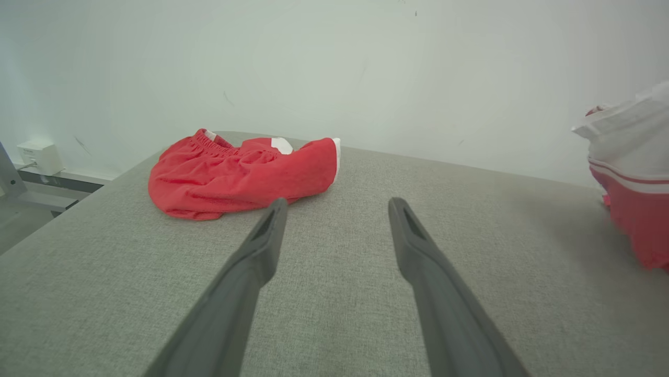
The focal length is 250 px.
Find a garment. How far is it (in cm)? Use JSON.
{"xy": [212, 179], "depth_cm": 26.5}
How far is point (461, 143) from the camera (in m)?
0.632
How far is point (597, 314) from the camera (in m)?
0.221
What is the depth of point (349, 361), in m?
0.175
